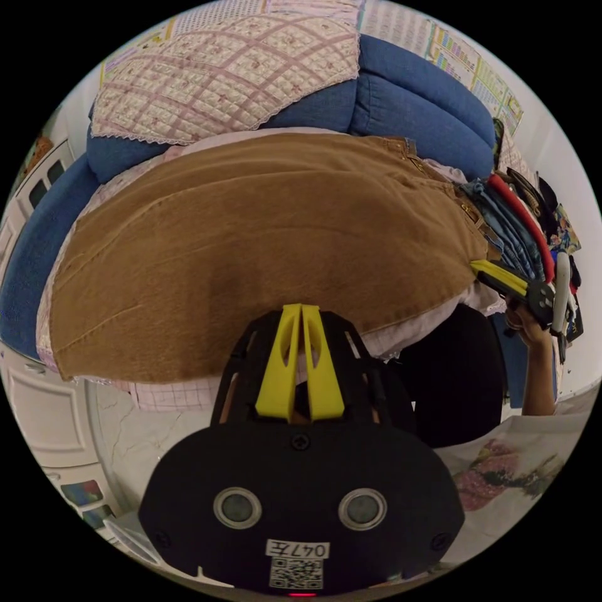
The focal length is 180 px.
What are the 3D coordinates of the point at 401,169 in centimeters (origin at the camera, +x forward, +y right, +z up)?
(52.6, 39.8, 56.5)

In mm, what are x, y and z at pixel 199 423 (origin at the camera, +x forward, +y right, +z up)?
(790, -635, -704)

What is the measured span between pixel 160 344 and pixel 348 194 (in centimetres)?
48.9

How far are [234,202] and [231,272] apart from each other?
17.2cm

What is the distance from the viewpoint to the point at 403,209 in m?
0.366

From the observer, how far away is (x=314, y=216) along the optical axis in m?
0.335

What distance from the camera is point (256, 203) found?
1.069 feet

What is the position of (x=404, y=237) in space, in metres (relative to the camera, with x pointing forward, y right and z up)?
(0.347, 0.229, 0.159)

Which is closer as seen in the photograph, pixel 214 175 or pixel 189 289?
pixel 189 289

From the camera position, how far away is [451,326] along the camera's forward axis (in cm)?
34.6

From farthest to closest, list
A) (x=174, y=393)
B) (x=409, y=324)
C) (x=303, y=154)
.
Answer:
(x=303, y=154) > (x=409, y=324) > (x=174, y=393)

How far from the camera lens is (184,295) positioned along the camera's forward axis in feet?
0.836

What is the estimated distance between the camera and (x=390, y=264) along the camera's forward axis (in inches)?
12.67

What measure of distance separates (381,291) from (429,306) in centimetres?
11.7

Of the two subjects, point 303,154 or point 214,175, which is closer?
point 214,175

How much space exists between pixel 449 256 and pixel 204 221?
0.588 metres

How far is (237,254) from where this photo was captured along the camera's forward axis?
29.1 centimetres

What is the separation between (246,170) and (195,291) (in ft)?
1.207

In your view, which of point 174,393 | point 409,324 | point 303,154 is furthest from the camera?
point 303,154

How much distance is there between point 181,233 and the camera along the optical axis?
28.6cm

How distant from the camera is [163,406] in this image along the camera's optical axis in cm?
21.4

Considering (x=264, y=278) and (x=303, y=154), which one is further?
(x=303, y=154)

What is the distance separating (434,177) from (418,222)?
0.635 metres
